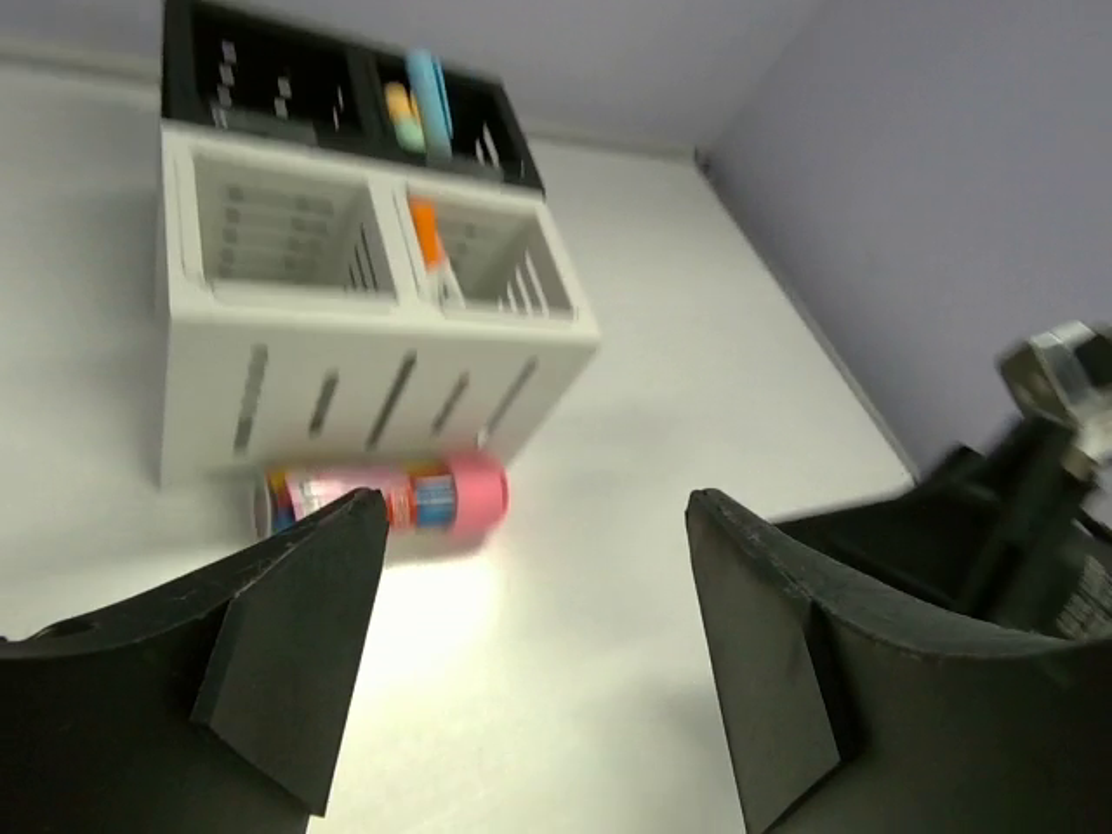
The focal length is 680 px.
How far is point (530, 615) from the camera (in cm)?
38.0
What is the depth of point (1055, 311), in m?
0.595
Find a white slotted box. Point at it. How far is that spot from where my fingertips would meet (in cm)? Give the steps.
Where the fingertips would meet: at (534, 501), depth ≈ 14.9 cm
White slotted box: at (318, 346), depth ≈ 27.4 cm
Ahead = object depth − fingertip depth = 27.4 − 14.9 = 12.5 cm
Right of the fingertips ≈ -9.2 cm
Down from the fingertips ≈ -4.9 cm
Straight-line distance = √(ahead² + right² + down²) = √(12.5² + (-9.2)² + (-4.9)²) = 16.3 cm
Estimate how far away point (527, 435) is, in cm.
39.5
